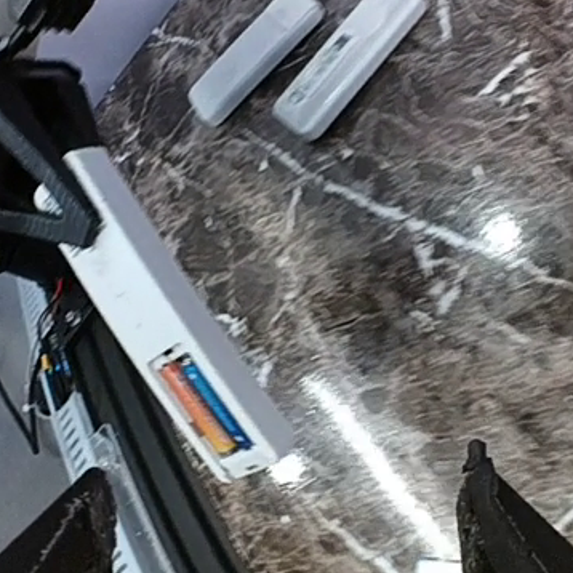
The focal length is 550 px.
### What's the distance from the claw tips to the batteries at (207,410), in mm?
116 mm

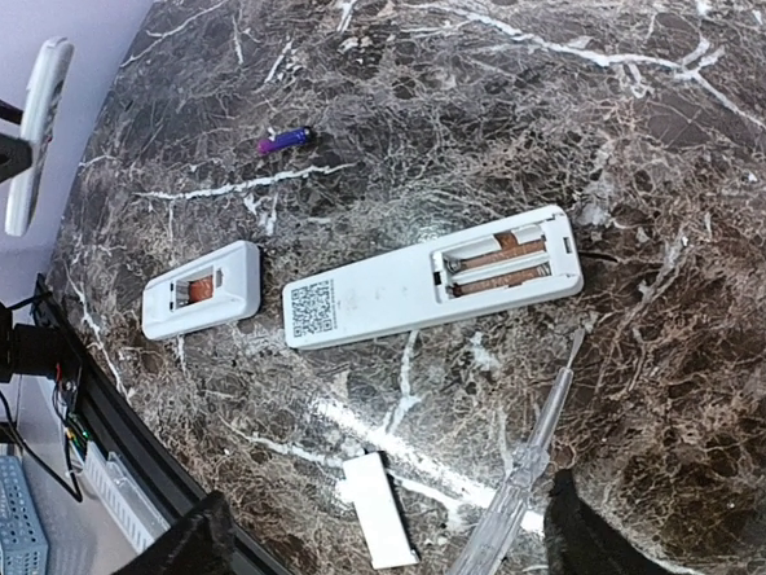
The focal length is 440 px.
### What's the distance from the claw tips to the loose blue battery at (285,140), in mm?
243 mm

